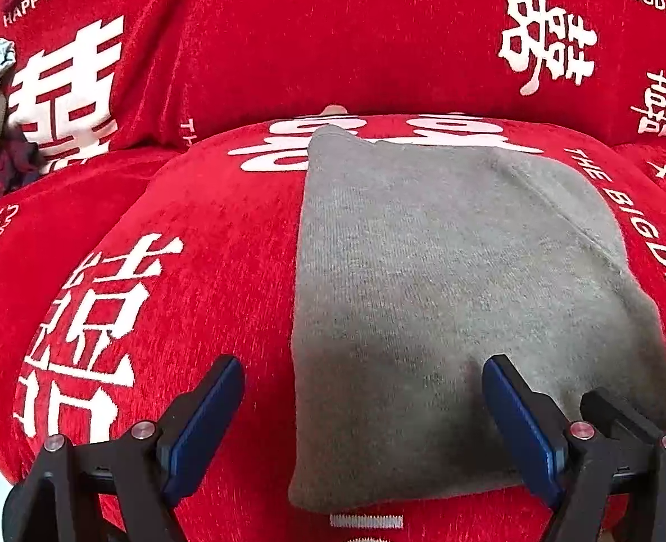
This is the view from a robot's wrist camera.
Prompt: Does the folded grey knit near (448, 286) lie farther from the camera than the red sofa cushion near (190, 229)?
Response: No

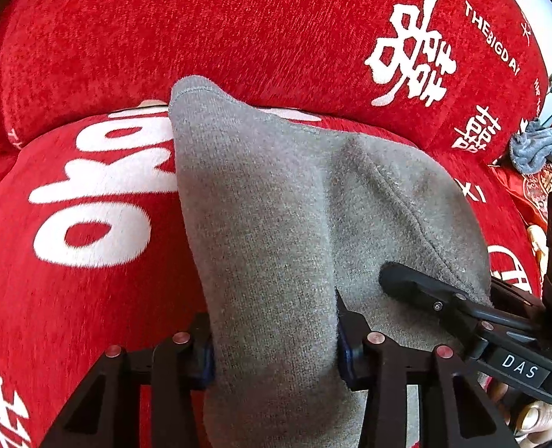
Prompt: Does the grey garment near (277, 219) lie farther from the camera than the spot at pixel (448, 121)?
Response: No

